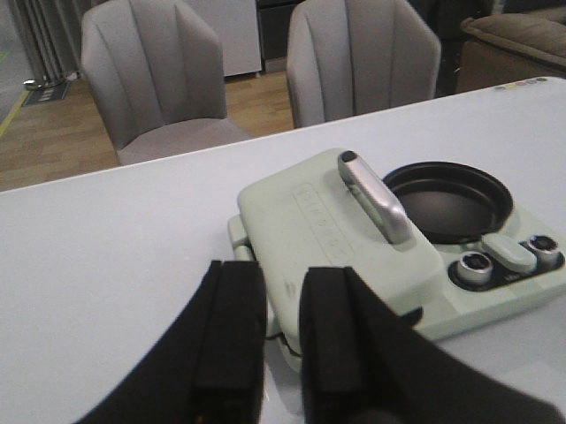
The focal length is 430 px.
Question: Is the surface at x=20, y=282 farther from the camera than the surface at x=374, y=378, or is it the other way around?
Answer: surface at x=20, y=282

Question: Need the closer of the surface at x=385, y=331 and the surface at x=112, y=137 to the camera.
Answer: surface at x=385, y=331

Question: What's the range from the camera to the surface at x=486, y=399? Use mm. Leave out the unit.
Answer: 62

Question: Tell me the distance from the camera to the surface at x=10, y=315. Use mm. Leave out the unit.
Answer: 561

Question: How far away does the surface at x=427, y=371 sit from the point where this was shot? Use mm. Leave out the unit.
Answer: 69

